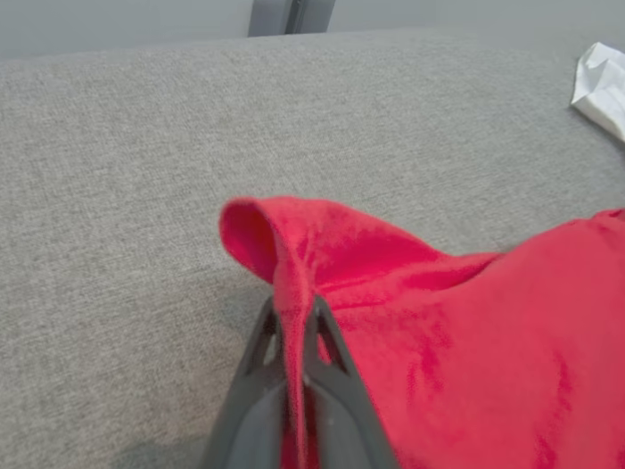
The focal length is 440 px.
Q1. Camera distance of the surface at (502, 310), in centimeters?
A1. 15.0 centimeters

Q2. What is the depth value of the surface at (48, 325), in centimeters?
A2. 12.2 centimeters

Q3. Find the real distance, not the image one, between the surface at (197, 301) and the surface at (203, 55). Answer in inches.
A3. 5.5 inches

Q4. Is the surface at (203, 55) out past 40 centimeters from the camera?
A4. No

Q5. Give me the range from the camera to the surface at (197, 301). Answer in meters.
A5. 0.139 meters

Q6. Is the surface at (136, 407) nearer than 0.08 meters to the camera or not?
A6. No

